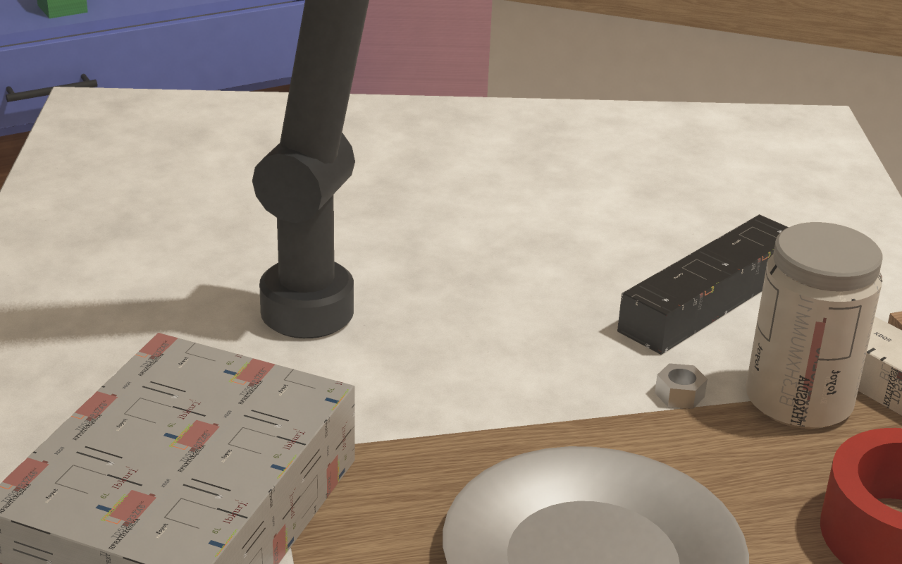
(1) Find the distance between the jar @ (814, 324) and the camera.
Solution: In camera coordinates, the jar @ (814, 324) has a depth of 100.6 cm.
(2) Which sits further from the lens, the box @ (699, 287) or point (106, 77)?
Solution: Out of point (106, 77) and the box @ (699, 287), the one further from the camera is point (106, 77).
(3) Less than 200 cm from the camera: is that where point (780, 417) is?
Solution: yes
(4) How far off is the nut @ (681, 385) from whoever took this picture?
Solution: The distance between the lens and the nut @ (681, 385) is 106.9 cm.
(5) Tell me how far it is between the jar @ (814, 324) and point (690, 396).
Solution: From the jar @ (814, 324) to point (690, 396) it is 11.1 cm.
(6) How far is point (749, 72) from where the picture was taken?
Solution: The depth of point (749, 72) is 372.1 cm.
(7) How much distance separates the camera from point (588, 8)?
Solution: Point (588, 8) appears at a camera distance of 403.4 cm.
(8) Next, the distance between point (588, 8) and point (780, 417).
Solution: Measured in 3D, the distance from point (588, 8) to point (780, 417) is 310.2 cm.
